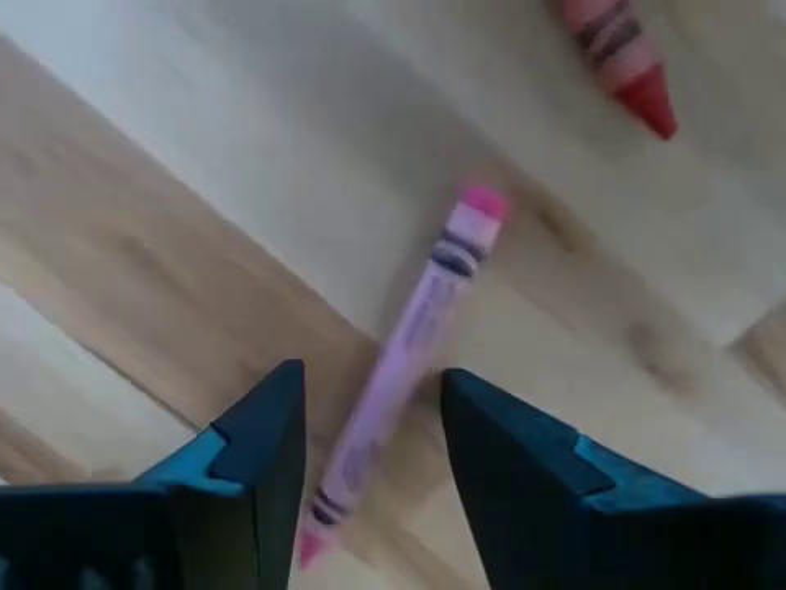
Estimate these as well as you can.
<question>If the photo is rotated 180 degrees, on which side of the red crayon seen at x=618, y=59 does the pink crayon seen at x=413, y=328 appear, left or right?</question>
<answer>Right</answer>
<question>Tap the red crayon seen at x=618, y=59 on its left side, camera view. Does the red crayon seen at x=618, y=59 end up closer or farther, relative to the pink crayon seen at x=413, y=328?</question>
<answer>Farther</answer>
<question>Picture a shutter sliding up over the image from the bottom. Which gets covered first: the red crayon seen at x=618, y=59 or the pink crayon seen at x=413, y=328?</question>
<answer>The pink crayon</answer>
